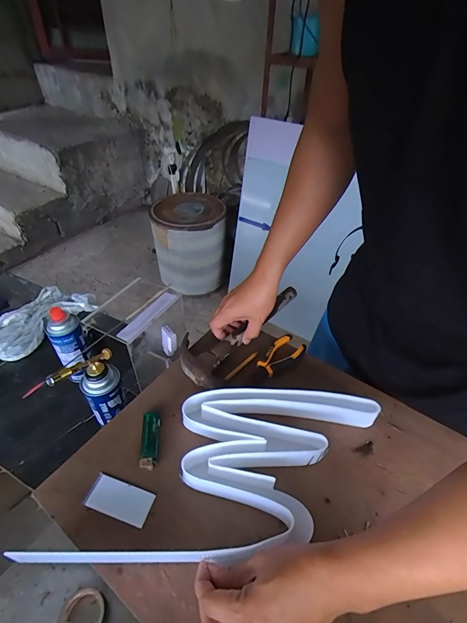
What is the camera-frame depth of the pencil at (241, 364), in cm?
56.0
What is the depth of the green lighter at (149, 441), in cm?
46.3
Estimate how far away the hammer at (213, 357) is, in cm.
60.6
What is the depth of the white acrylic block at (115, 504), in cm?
40.8
